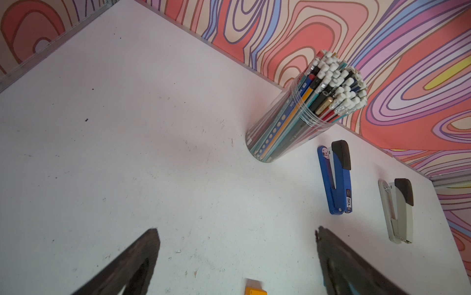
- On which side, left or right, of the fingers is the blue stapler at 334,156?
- Right, I think.
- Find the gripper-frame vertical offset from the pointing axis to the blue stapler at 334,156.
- Move 4.0 in down.
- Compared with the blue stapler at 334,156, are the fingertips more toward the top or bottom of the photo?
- The fingertips are closer to the bottom edge than the blue stapler at 334,156.
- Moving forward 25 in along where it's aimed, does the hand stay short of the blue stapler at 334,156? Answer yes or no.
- no
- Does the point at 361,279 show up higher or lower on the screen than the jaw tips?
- In the shot, the point at 361,279 appears lower than the jaw tips.
